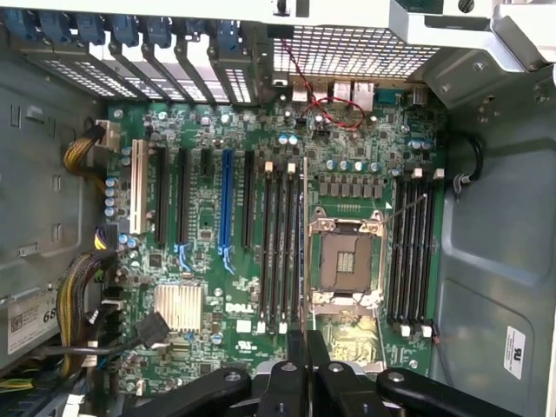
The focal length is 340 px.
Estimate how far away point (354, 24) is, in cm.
17.1
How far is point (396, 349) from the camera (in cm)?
33.6
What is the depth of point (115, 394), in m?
0.334
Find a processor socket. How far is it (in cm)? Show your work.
Pixel: (344, 260)
Endpoints: (346, 310), (348, 218)
Apparent size = √((348 - 346)² + (310 - 218)²) = 92 px
Actual size ≈ 8.7 cm
Depth = focal length · actual size / apparent size = 340 · 8.7 / 92 = 32.2 cm
